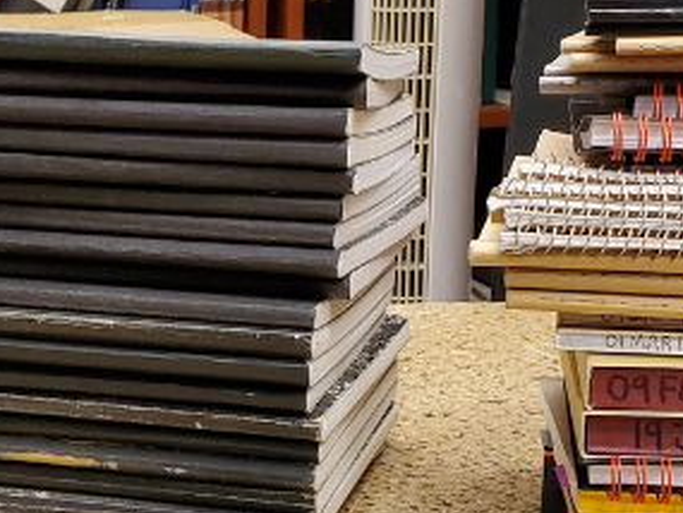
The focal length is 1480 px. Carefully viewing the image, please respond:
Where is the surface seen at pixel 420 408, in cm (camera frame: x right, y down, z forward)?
(5, 10, 96)

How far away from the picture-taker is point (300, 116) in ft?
2.17

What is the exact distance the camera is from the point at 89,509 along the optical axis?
0.71 meters

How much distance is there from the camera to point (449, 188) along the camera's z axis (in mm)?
2432

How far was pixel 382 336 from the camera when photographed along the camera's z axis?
84 centimetres

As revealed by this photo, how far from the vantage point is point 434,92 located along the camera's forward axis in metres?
2.42

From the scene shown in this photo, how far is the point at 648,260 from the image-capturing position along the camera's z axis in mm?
642

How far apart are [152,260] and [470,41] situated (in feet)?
5.96

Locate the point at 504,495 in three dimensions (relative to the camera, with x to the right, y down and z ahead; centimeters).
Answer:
(9, 13, 81)

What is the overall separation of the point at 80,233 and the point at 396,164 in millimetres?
180

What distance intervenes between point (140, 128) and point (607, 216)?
8.4 inches

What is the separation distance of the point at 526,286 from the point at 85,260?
209 millimetres

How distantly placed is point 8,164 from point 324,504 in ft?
0.73

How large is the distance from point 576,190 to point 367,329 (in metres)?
0.20

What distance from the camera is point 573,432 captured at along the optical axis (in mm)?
702

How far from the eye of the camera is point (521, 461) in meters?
0.87

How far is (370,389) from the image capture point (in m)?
0.80

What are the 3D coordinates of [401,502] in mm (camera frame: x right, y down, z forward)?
(31, 132, 797)
